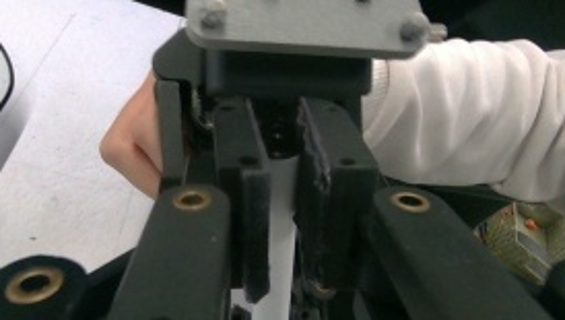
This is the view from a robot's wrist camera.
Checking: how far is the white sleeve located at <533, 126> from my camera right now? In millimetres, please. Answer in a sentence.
From the lens, the white sleeve located at <533, 126> is about 339 millimetres away.
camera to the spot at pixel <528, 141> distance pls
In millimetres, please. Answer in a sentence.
Along the camera's viewing axis, the spot at pixel <528, 141> is 344 millimetres out.
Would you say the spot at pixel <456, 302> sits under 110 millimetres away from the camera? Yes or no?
yes
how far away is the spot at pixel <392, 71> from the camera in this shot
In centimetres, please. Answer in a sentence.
The spot at pixel <392, 71> is at a depth of 27.9 centimetres.
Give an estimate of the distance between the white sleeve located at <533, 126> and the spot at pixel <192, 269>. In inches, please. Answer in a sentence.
The white sleeve located at <533, 126> and the spot at pixel <192, 269> sit about 13.4 inches from each other.
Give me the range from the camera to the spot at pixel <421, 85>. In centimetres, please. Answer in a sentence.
In this image, the depth of the spot at pixel <421, 85> is roughly 29.1 centimetres.
